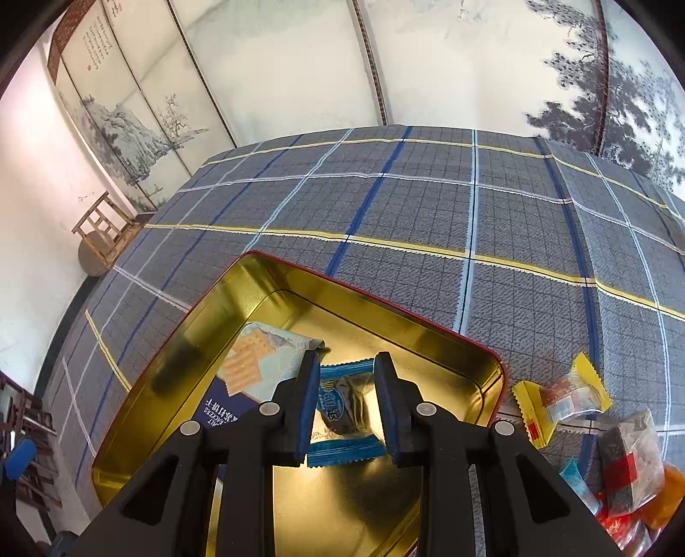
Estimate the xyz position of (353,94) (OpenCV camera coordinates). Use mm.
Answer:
(22, -441, 475)

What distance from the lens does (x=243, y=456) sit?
5.7 cm

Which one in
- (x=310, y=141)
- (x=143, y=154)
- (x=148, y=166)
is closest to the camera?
(x=310, y=141)

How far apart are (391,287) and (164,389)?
0.604 feet

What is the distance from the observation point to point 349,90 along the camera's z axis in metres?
0.468

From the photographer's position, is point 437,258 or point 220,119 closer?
point 437,258

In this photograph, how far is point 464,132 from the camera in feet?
1.056

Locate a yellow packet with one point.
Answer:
[561,403]

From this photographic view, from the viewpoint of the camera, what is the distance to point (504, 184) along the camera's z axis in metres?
0.229

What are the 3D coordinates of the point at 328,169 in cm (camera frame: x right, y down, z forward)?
(-2.0, -15.9, 32.2)

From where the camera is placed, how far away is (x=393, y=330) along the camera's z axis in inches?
5.68

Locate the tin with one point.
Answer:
[385,300]

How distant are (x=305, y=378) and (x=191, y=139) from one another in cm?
110.0

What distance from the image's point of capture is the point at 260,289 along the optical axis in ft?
0.633

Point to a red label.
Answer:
(629,463)

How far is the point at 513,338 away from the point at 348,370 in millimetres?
106

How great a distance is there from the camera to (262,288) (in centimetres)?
19.4

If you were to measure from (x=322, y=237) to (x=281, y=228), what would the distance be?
55 millimetres

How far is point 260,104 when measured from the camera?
0.559 meters

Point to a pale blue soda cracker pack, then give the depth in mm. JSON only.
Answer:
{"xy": [266, 360], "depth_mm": 158}

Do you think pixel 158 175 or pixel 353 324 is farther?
pixel 158 175

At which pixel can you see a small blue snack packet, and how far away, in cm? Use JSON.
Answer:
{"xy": [347, 407], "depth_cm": 12.7}
